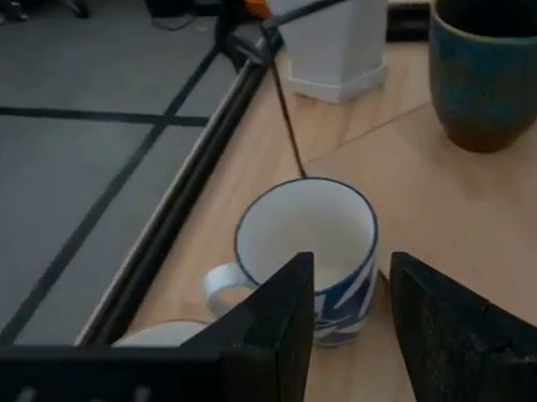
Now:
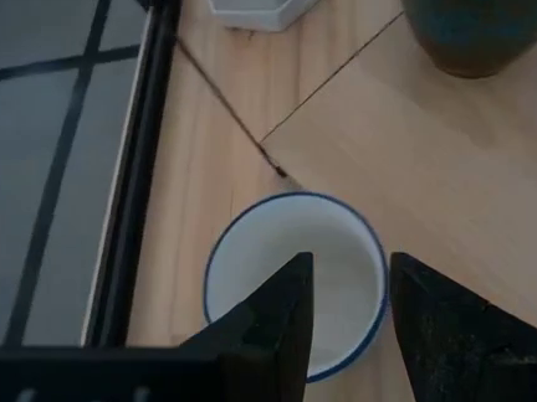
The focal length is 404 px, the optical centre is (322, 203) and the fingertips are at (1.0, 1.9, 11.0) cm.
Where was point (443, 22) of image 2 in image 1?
[453, 96]
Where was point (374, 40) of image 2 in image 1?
[407, 114]
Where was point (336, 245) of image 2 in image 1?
[339, 234]
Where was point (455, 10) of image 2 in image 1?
[464, 89]
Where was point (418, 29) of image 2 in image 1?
[436, 101]
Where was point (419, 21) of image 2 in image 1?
[440, 96]
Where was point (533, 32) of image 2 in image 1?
[522, 119]
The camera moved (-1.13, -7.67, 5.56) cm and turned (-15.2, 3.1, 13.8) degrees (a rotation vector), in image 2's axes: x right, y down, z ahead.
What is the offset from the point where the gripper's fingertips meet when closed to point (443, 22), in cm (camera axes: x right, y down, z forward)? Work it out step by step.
Match in image 1: (453, 96)
Lens distortion: small
With the camera's turn undone = (453, 96) rotated by (15.2, -3.1, -13.8) degrees = (398, -57)
Parallax in y = -57 − 22 = -79 px
Pixels from centre = -57 − 203 = -260 px
Depth = (focal length × move down − pixels from centre × move ahead) ÷ parallax = (404 × (-7.67) − (-260) × 5.56) ÷ (-79) = (-3098.68 − (-1445.6)) ÷ (-79) = -1653.08 ÷ (-79) = 20.9 cm
Right of the camera = (x − centre x) × depth ÷ focal length = (443 − 322) × 20.9 ÷ 404 = 6.3 cm
Down from the camera = (y − centre y) × depth ÷ focal length = (22 − 203) × 20.9 ÷ 404 = -9.4 cm
From the fingertips = (right, down, depth) − fingertips = (6.3, -9.4, 20.9) − (1.0, 1.9, 11.0) = (5.3, -11.3, 9.9) cm
Between the fingers? no
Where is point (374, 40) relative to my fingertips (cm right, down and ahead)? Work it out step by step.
Match in image 1: (407, 114)
Lens distortion: small
With the camera's turn undone = (407, 114) rotated by (15.2, -3.1, -13.8) degrees = (353, -24)
Parallax in y = -24 − 40 = -64 px
Pixels from centre = -24 − 203 = -227 px
Depth = (focal length × move down − pixels from centre × move ahead) ÷ parallax = (404 × (-7.67) − (-227) × 5.56) ÷ (-64) = (-3098.68 − (-1262.12)) ÷ (-64) = -1836.56 ÷ (-64) = 28.7 cm
Right of the camera = (x − centre x) × depth ÷ focal length = (374 − 322) × 28.7 ÷ 404 = 3.7 cm
Down from the camera = (y − centre y) × depth ÷ focal length = (40 − 203) × 28.7 ÷ 404 = -11.6 cm
From the fingertips = (right, down, depth) − fingertips = (3.7, -11.6, 28.7) − (1.0, 1.9, 11.0) = (2.7, -13.5, 17.7) cm
Between the fingers? no
